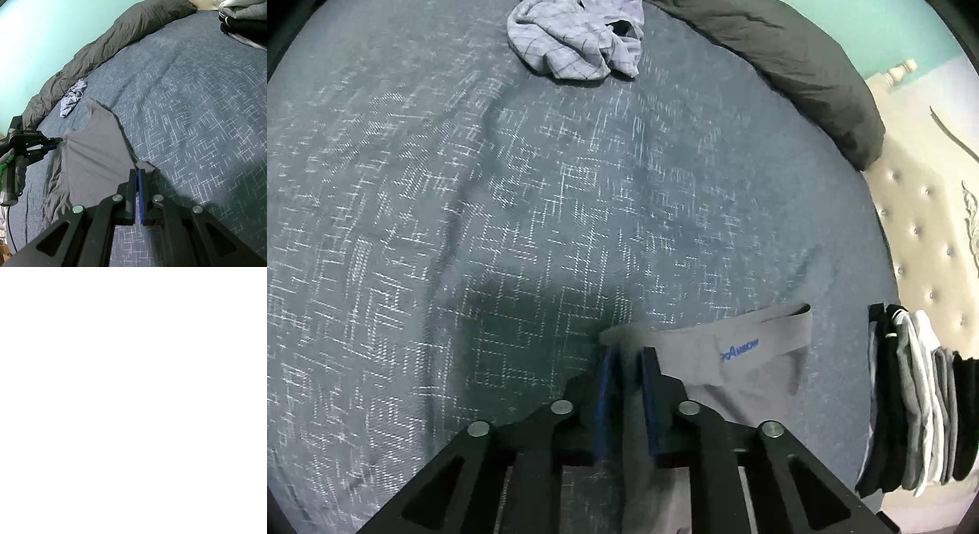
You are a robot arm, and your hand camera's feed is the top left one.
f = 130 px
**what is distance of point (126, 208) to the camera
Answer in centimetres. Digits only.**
6.9

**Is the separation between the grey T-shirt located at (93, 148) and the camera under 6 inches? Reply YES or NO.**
NO

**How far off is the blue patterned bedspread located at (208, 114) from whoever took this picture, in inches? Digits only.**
5.1

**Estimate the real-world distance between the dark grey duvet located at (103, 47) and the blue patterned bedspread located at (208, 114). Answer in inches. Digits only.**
30.5

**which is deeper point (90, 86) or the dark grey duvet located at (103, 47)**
dark grey duvet located at (103, 47)

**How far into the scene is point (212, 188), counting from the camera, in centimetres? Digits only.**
8.7

